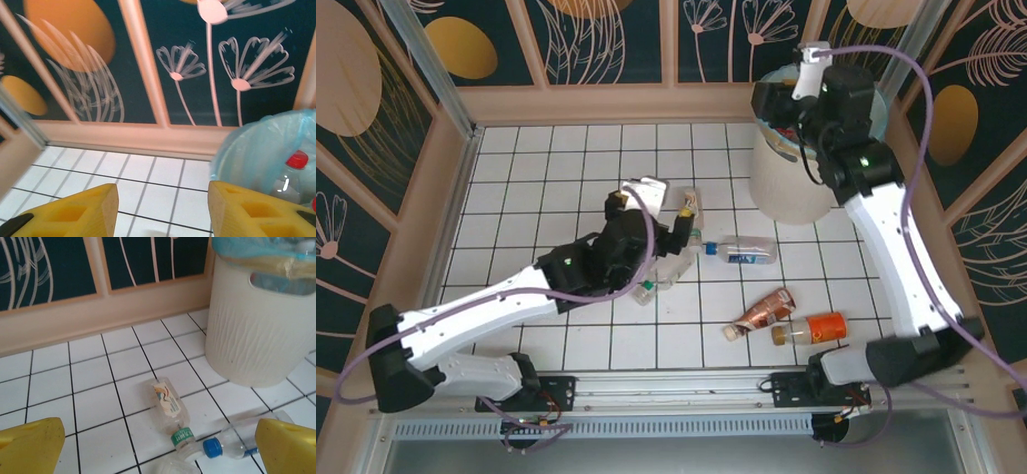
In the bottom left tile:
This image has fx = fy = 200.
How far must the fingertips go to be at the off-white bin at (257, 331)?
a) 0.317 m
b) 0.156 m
a) 0.317 m
